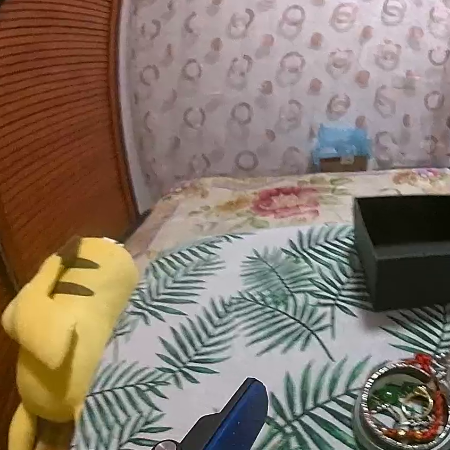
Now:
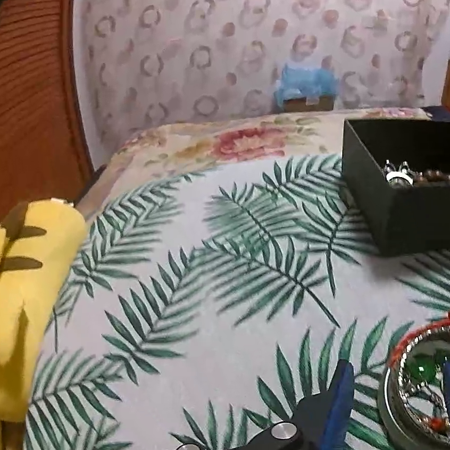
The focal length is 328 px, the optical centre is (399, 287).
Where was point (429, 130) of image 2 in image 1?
[422, 205]
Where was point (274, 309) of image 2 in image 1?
[288, 345]
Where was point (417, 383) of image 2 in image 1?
[383, 403]
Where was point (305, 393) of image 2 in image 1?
[300, 405]
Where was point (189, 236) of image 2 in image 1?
[228, 287]
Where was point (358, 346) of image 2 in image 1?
[345, 375]
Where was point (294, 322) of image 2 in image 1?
[301, 355]
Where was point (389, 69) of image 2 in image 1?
[420, 129]
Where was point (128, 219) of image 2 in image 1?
[179, 268]
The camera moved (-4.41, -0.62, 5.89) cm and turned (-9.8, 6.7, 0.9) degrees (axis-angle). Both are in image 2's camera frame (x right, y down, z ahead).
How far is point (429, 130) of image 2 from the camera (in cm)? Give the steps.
Match in image 1: (422, 205)
Lens distortion: too large to triangulate
Estimated depth ≈ 28.9 cm
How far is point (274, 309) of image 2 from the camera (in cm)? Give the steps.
Match in image 1: (288, 345)
Lens distortion: too large to triangulate
Estimated depth ≈ 18.2 cm
